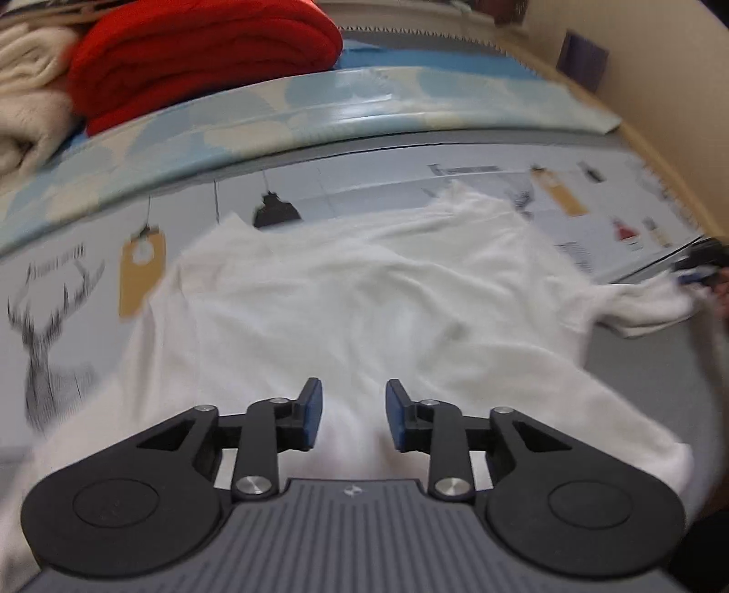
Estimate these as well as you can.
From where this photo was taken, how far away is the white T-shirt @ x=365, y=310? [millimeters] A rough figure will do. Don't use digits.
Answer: Two hundred ninety-six millimetres
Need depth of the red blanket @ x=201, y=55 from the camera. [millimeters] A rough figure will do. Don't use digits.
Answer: Four hundred forty-three millimetres
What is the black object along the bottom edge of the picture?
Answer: It is a robot gripper with two jaws.
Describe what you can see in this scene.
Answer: A white garment is spread out on a surface covered with a printed cloth, with one sleeve stretched out to the right. Folded fabrics are piled along the far left edge, one of them bright red. A black gripper with two jaws is in the foreground.
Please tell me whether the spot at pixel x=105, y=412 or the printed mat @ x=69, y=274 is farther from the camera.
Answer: The printed mat @ x=69, y=274
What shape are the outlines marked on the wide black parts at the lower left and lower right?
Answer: Oval
